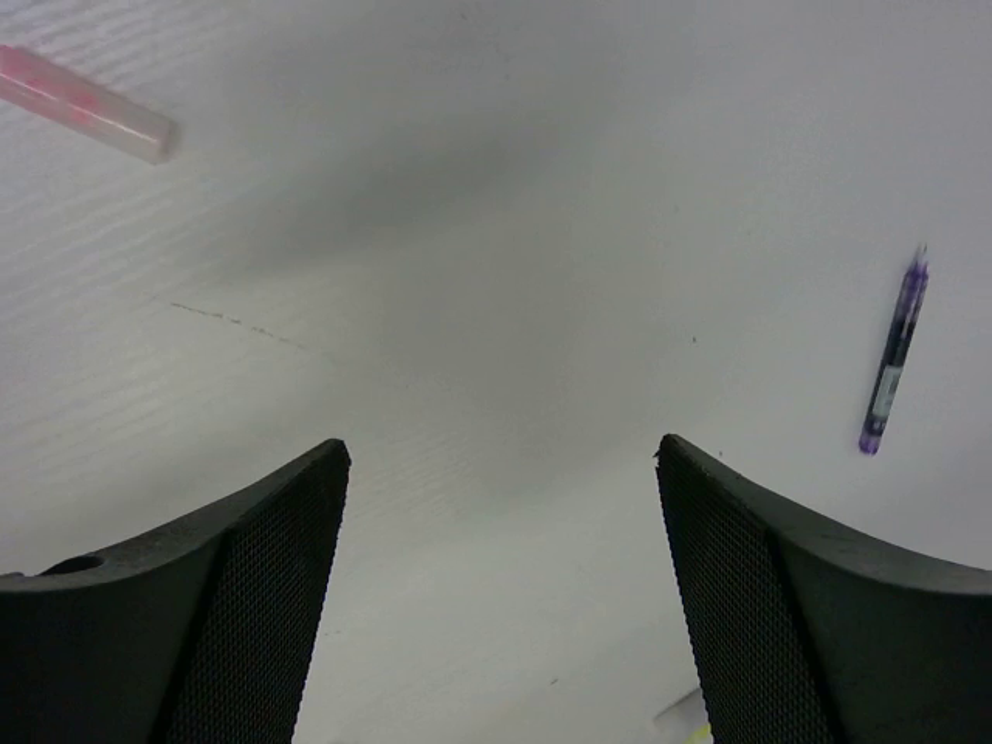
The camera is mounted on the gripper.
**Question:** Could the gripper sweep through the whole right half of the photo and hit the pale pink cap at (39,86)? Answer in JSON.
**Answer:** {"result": "no"}

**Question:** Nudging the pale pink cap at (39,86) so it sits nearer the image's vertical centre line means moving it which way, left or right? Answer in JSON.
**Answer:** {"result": "right"}

